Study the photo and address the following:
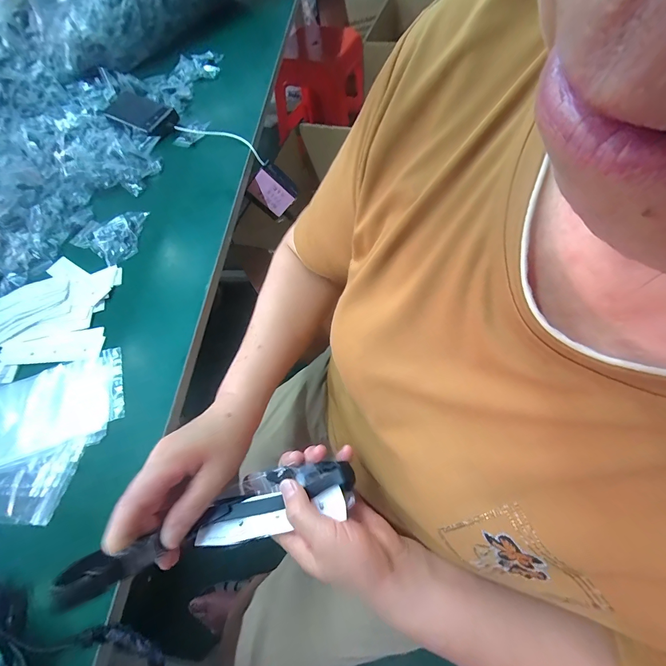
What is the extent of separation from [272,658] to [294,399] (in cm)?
33.7

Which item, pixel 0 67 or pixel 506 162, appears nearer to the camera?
pixel 506 162

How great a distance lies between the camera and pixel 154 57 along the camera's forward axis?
752 mm

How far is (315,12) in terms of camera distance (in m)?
1.759

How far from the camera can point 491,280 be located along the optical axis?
0.554ft

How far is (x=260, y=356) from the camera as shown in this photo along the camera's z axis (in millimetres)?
358

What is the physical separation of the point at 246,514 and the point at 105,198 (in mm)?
596

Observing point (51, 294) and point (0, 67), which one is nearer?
point (51, 294)

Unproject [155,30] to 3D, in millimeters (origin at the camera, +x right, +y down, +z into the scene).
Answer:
(-407, -696, 749)

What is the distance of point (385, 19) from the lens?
1.140 meters

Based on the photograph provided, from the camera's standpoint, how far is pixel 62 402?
39.5 cm

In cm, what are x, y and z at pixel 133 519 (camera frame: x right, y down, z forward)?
(-15.0, 14.0, 24.5)

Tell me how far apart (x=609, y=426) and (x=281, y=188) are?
610 millimetres

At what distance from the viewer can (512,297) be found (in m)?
0.161

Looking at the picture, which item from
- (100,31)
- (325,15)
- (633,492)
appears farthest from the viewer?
(325,15)

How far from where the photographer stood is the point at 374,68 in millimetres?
1062

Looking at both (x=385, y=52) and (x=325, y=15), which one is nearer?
(x=385, y=52)

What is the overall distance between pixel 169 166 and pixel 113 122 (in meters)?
0.197

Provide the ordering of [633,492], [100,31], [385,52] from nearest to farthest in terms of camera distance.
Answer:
[633,492] → [100,31] → [385,52]

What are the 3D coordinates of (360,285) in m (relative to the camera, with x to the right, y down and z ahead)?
(0.021, -0.036, 0.250)

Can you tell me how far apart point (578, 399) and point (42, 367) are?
0.568 m

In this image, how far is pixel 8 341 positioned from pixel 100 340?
0.138m

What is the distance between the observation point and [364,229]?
24.6 cm
